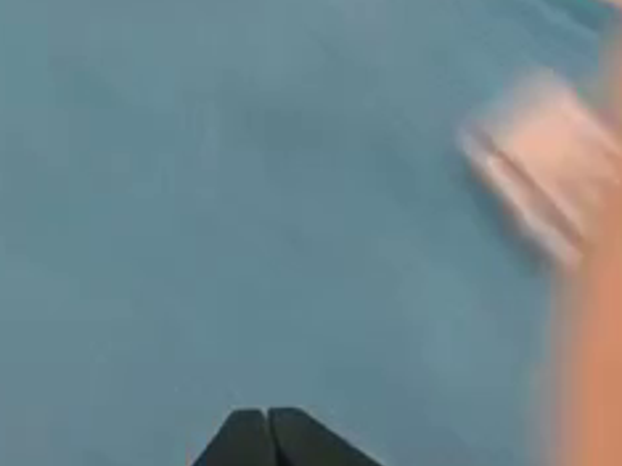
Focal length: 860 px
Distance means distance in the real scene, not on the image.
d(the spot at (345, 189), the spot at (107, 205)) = 4.7 centimeters
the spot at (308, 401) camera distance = 15.9 centimeters
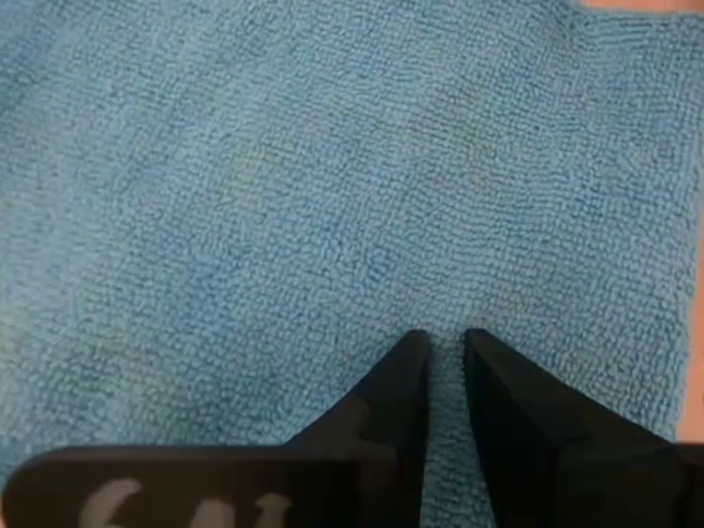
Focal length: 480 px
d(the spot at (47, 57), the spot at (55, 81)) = 0.7 centimeters
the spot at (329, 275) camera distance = 10.7 centimeters
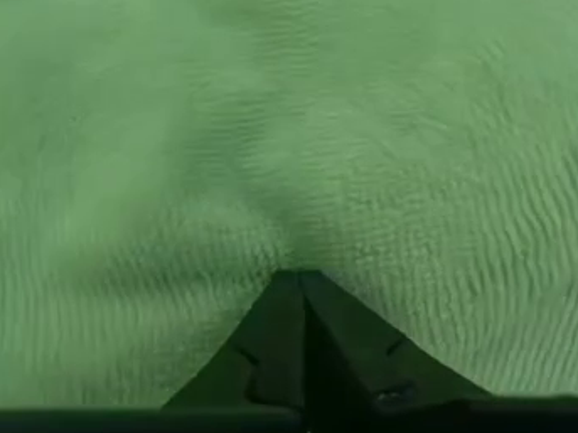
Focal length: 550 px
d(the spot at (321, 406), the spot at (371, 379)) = 2.1 centimeters
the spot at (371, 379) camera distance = 6.5 centimeters
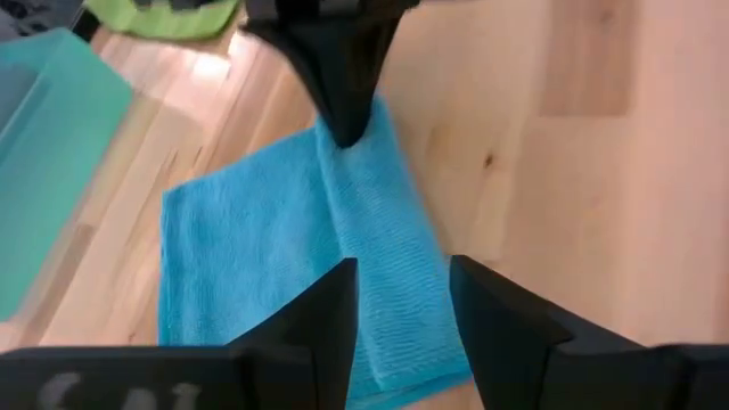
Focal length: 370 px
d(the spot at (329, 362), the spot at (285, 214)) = 15.1 centimeters
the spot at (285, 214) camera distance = 21.1 centimeters
